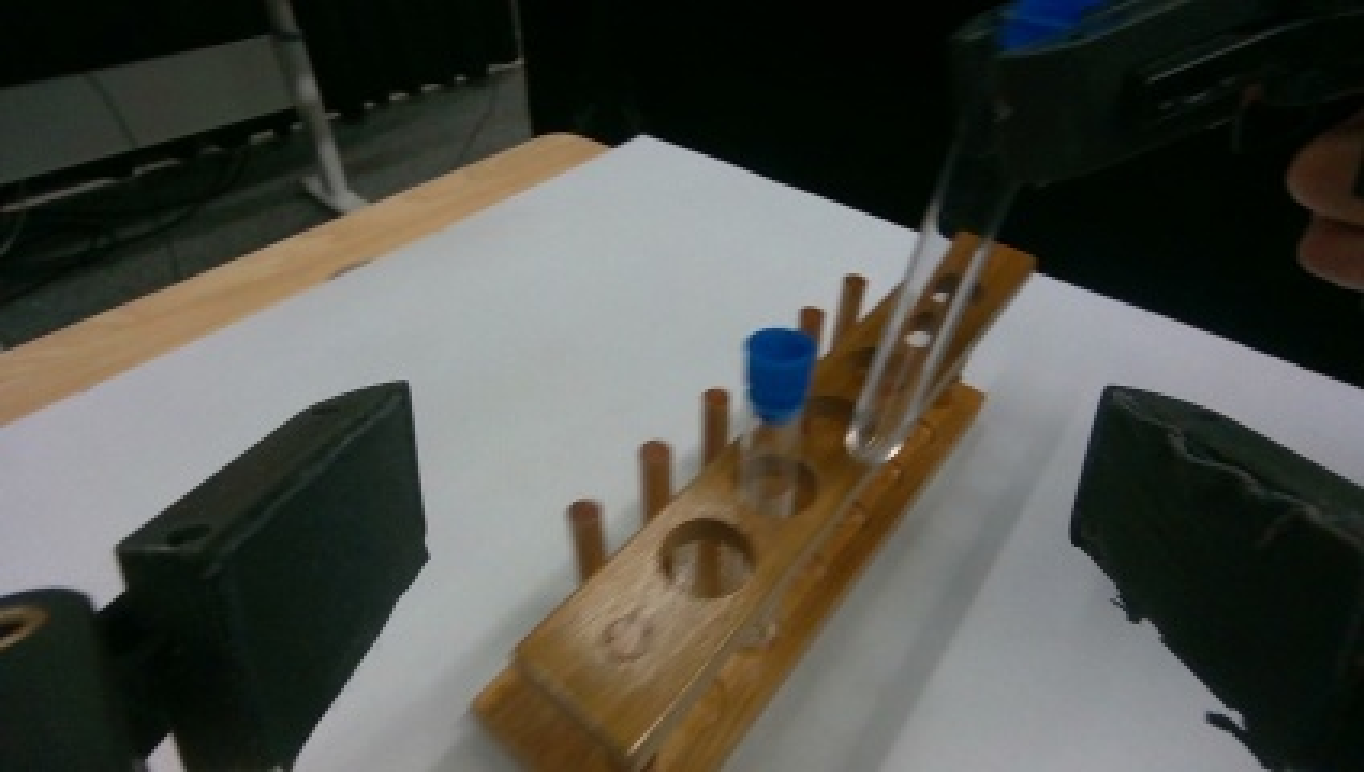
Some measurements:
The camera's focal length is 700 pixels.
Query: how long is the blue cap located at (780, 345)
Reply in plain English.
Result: Best guess, 21 mm.
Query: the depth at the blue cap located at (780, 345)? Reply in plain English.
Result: 166 mm from the camera.
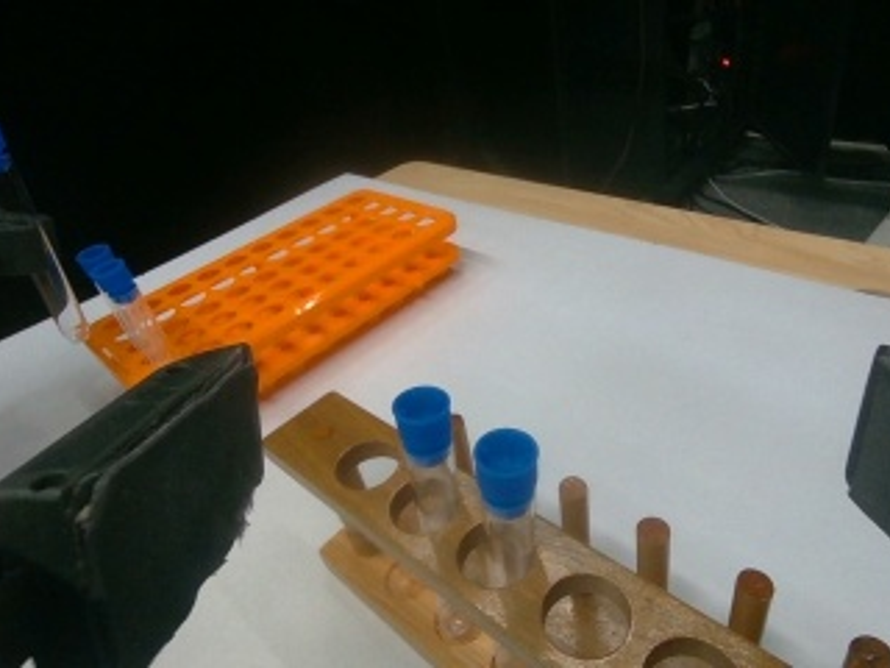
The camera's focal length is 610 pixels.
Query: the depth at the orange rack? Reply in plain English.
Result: 400 mm from the camera.
